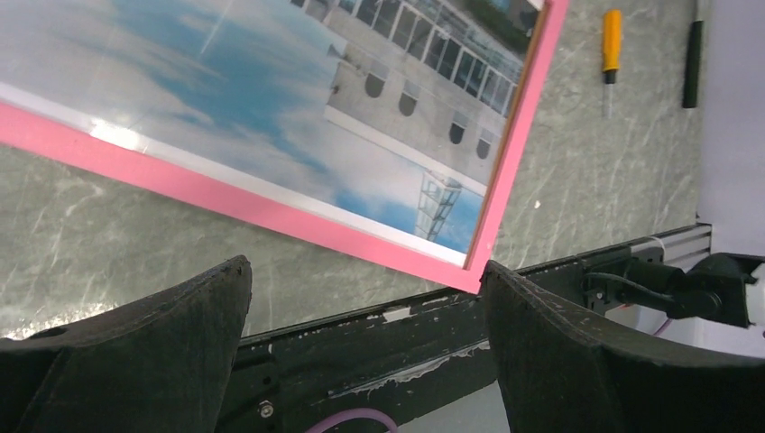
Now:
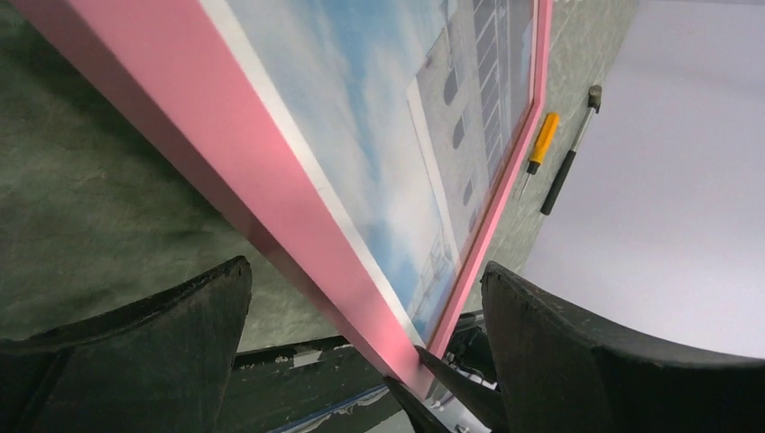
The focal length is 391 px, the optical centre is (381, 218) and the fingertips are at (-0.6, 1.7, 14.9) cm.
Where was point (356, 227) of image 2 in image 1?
[323, 201]
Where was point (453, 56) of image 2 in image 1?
[363, 68]
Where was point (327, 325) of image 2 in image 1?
[404, 286]
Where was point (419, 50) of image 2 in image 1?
[319, 91]
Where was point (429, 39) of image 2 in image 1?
[327, 78]
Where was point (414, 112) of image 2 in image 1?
[339, 122]
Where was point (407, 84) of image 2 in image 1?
[321, 113]
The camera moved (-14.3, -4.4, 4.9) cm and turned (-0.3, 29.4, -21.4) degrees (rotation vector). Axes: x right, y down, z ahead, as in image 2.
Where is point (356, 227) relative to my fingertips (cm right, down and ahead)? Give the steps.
In image 1: (323, 201)
Lens distortion: small
With the camera's turn undone = (323, 201) rotated by (0.3, -29.4, 21.4) degrees = (98, 126)
Shift in x = 98 - 356 = -258 px
Pixels from centre = 98 - 381 = -283 px
Depth = (focal length * move right - pixels from centre * move ahead) / shift = (391 * (-14.3) - (-283) * 4.9) / (-258) = (-5591.3 - (-1386.7)) / (-258) = -4204.6 / (-258) = 16.3 cm
Right of the camera = (x - centre x) * depth / focal length = (356 - 381) * 16.3 / 391 = -1.0 cm
Down from the camera = (y - centre y) * depth / focal length = (227 - 218) * 16.3 / 391 = 0.4 cm
Offset = (right, down, depth) - fingertips = (-1.0, 0.4, 16.3) - (-0.6, 1.7, 14.9) = (-0.4, -1.3, 1.4) cm
Between the fingers? no
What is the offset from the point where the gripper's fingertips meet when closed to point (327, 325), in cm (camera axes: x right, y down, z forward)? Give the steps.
In image 1: (404, 286)
Lens distortion: small
With the camera's turn undone = (404, 286) rotated by (0.3, -29.4, 21.4) degrees = (164, 256)
Shift in x = 164 - 327 = -163 px
Pixels from centre = 164 - 381 = -217 px
Depth = (focal length * move right - pixels from centre * move ahead) / shift = (391 * (-14.3) - (-217) * 4.9) / (-163) = (-5591.3 - (-1063.3)) / (-163) = -4528 / (-163) = 27.8 cm
Right of the camera = (x - centre x) * depth / focal length = (327 - 381) * 27.8 / 391 = -3.8 cm
Down from the camera = (y - centre y) * depth / focal length = (325 - 218) * 27.8 / 391 = 7.6 cm
Offset = (right, down, depth) - fingertips = (-3.8, 7.6, 27.8) - (-0.6, 1.7, 14.9) = (-3.2, 5.9, 12.9) cm
Between the fingers? no
